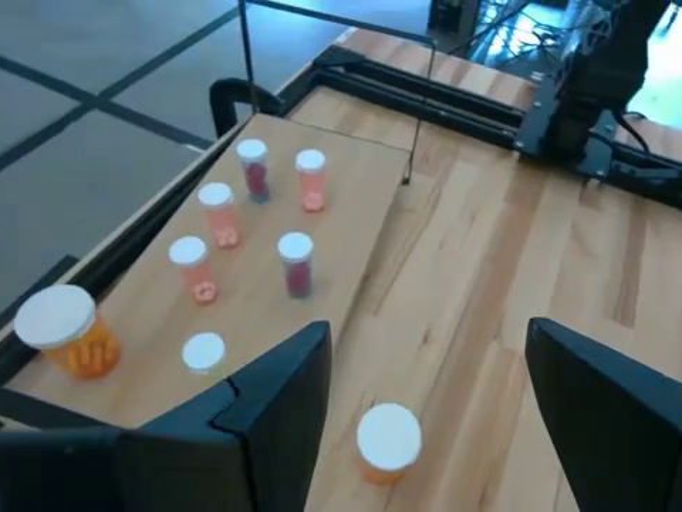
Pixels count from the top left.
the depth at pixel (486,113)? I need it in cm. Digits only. 64.5
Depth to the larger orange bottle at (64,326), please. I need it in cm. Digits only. 31.7
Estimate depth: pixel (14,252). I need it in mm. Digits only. 1550
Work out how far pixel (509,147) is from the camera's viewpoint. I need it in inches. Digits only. 24.0
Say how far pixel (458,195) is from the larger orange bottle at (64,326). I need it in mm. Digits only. 422
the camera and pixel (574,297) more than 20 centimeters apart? Yep.
